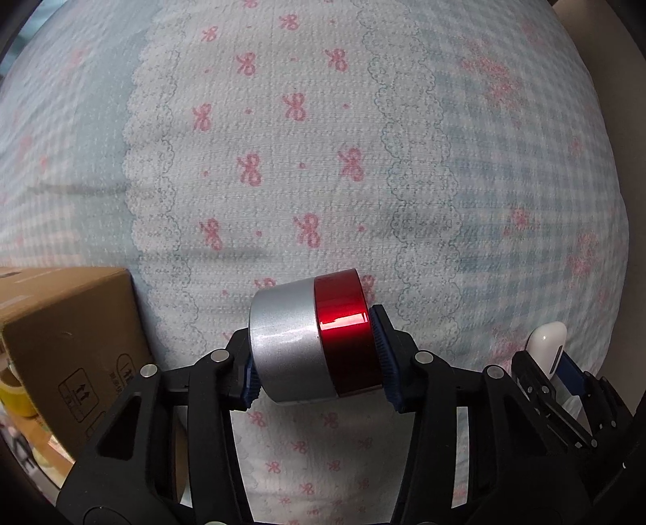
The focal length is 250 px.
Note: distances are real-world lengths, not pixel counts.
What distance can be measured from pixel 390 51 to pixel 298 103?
2.53 inches

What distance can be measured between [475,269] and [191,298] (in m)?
0.156

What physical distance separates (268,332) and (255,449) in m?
0.131

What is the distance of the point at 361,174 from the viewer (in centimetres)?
11.2

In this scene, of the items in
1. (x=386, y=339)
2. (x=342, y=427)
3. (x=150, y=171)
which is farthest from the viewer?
(x=342, y=427)

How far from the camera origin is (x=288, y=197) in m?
0.112

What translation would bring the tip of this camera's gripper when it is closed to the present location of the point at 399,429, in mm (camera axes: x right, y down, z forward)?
(54, 94, 3)

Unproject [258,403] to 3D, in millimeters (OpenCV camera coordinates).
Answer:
(-39, 96, 127)

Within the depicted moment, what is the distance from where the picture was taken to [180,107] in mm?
102

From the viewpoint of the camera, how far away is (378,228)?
11.5 cm

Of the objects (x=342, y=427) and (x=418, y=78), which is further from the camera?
(x=342, y=427)

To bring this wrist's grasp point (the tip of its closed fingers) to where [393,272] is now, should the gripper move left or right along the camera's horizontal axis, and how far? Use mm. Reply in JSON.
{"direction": "right", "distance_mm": 35}

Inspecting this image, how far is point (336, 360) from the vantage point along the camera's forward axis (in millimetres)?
74

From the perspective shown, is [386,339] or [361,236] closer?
[386,339]

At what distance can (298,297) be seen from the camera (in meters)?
0.088

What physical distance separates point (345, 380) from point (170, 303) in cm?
10.3

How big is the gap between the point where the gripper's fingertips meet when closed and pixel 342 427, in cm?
8.4

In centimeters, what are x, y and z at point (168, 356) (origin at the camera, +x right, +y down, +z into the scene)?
(-9.6, 6.8, 12.2)

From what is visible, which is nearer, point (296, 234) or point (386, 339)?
point (386, 339)

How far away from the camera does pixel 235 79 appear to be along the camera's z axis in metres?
0.103

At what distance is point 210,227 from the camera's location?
0.112m

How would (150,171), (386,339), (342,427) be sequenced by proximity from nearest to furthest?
(386,339) → (150,171) → (342,427)

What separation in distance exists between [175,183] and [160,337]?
91 millimetres

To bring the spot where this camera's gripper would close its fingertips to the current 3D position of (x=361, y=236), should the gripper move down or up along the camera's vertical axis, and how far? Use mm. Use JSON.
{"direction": "up", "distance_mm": 40}

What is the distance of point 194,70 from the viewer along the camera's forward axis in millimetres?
100

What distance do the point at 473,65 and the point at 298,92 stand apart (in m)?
0.116

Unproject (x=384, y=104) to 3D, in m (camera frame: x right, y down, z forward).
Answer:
(0.031, -0.072, 0.108)
